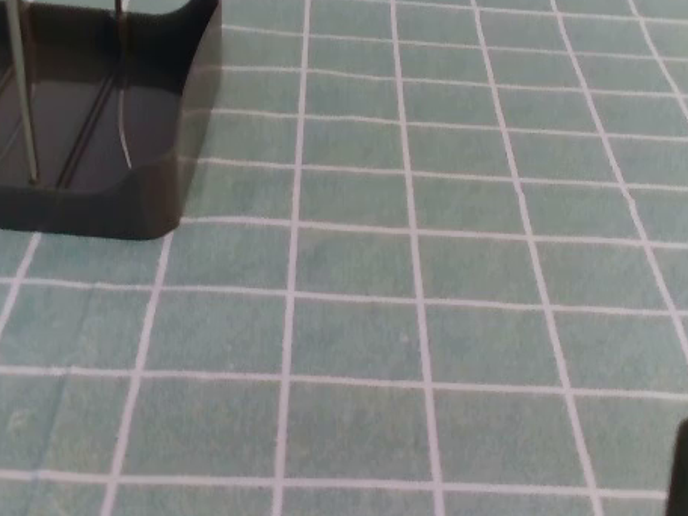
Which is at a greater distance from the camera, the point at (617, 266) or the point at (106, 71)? The point at (106, 71)
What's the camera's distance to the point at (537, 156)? 40.3 centimeters
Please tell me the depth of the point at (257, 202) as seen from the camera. 36.3 centimeters
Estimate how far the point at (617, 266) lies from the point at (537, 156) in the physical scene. 7.3 centimeters
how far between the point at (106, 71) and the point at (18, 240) 12.1 centimeters
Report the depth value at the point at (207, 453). 27.5 centimeters
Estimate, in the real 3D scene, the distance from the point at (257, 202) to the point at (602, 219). 14.2 centimeters
